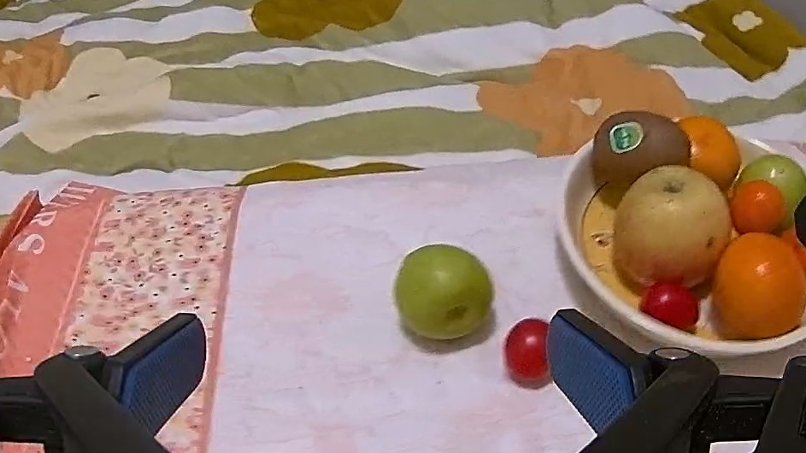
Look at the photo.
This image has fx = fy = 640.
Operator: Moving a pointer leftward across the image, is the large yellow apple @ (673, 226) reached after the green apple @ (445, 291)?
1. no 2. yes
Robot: 1
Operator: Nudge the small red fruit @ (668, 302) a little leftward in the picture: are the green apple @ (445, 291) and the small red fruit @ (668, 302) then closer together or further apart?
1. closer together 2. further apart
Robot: 1
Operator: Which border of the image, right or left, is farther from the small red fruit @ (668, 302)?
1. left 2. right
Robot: 1
